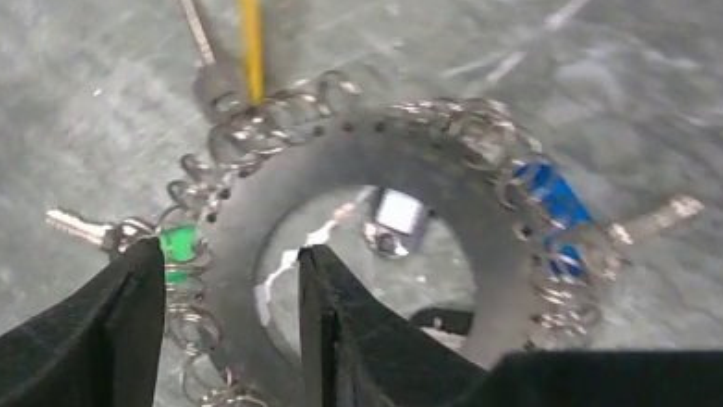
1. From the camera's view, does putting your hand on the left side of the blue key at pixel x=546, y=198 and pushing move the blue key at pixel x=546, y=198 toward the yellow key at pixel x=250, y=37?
No.
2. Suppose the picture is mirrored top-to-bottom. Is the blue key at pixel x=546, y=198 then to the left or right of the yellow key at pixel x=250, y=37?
Right.
